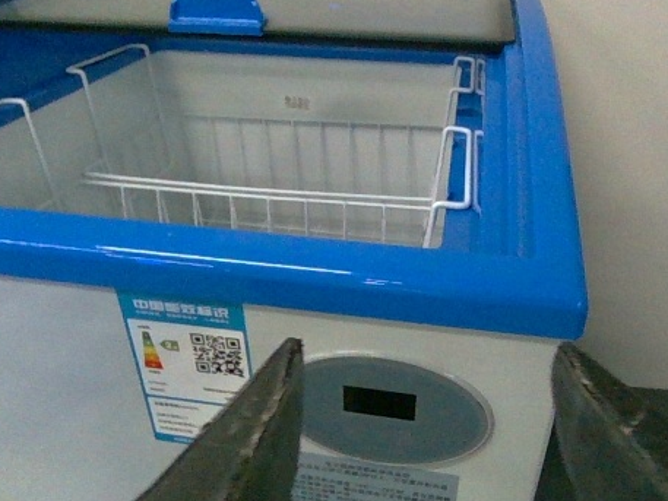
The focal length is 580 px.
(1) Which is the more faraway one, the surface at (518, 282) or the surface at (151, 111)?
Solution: Probably the surface at (151, 111).
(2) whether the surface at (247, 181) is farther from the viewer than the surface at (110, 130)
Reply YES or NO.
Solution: YES
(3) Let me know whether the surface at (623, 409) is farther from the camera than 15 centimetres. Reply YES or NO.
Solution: NO
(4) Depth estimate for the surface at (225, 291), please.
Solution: The surface at (225, 291) sits about 28.4 centimetres away.
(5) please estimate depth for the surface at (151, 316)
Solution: Close to 31.2 centimetres.
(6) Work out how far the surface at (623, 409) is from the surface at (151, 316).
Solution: My estimate is 27.1 centimetres.
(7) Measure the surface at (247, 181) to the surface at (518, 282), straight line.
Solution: That's roughly 65.0 centimetres.
